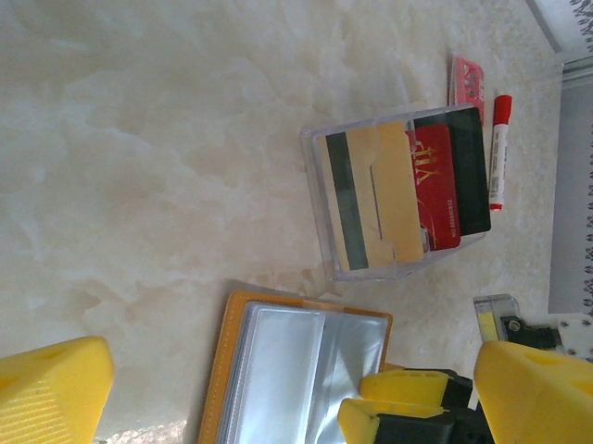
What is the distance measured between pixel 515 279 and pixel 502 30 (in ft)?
1.12

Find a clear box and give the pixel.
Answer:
[317,208]

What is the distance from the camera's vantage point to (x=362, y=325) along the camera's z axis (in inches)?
10.52

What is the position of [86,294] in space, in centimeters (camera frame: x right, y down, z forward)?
(-8.8, 3.0, 15.6)

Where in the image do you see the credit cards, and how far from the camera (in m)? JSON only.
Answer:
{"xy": [408, 190], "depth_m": 0.234}

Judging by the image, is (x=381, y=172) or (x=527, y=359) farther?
(x=381, y=172)

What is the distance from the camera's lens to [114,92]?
0.533 ft

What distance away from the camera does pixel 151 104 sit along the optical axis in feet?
0.57

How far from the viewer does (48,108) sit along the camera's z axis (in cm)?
14.6

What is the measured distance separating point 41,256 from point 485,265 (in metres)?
0.46

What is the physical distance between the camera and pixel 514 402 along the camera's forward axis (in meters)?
0.08

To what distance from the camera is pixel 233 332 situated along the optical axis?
0.651 feet

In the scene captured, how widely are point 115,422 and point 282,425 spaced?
0.321 feet

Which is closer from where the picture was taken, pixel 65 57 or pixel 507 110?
pixel 65 57

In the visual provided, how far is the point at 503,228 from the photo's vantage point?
19.05 inches

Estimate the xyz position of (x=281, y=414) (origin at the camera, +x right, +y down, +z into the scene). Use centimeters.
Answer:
(-0.6, 11.5, 21.9)

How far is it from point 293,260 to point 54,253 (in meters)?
0.13

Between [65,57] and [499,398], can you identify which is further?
[65,57]

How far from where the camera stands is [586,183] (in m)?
0.68
